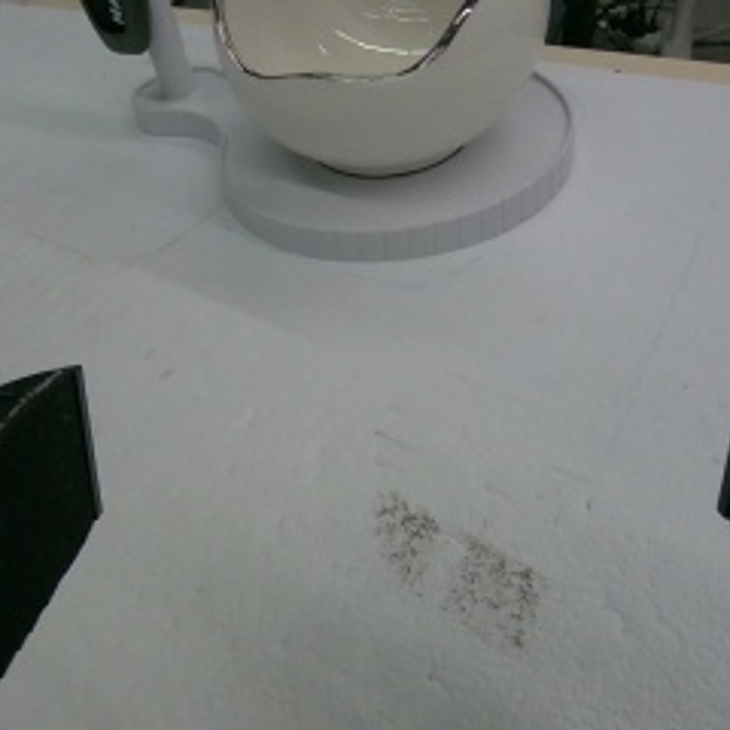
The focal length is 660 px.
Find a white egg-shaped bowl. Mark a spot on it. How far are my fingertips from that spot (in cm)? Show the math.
Where the fingertips would meet: pixel (388, 403), depth ≈ 11.2 cm
White egg-shaped bowl: pixel (375, 83), depth ≈ 23.1 cm
Forward = object depth − fingertip depth = 23.1 − 11.2 = 11.9 cm
Right of the fingertips ≈ 0.5 cm
Down from the fingertips ≈ -10.5 cm
Straight-line distance = √(forward² + right² + down²) = √(11.9² + 0.5² + (-10.5)²) = 15.9 cm
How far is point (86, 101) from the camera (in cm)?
42.4
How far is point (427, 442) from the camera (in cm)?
20.8
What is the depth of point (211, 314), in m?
0.266
